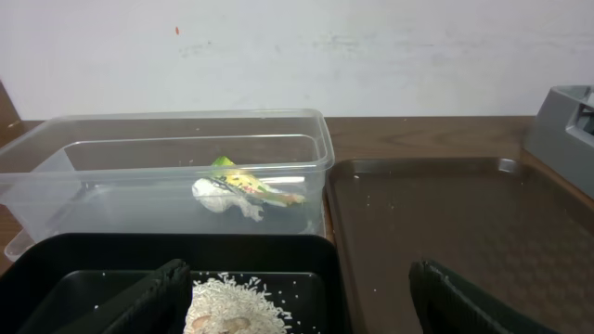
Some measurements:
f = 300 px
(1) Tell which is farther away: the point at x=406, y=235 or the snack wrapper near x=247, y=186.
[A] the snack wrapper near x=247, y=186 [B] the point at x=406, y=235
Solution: B
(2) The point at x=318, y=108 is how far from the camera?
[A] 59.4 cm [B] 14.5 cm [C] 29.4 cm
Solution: A
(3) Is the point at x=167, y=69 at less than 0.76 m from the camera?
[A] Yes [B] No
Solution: A
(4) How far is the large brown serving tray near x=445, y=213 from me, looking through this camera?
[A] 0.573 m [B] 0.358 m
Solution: B
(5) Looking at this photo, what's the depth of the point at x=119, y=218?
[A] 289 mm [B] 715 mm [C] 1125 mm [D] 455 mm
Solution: A
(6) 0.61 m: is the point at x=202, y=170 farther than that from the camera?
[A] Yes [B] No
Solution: B
